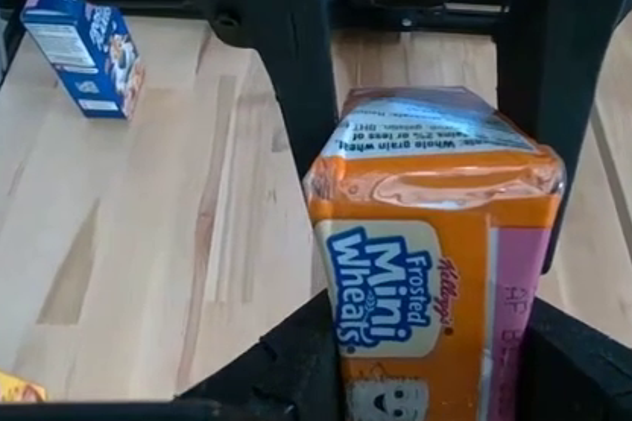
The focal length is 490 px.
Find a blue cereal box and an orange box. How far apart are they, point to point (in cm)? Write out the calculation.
Blue cereal box: at (76, 29), depth ≈ 38.7 cm
Orange box: at (435, 184), depth ≈ 7.5 cm
Difference in the image plane ≈ 28.7 cm
Depth difference = 38.7 − 7.5 = 31.2 cm
Straight-line distance = √(difference in the image plane² + depth difference²) = √(28.7² + 31.2²) = 42.4 cm
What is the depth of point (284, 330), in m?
0.079
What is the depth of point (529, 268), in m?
0.079
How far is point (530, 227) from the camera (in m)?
0.076
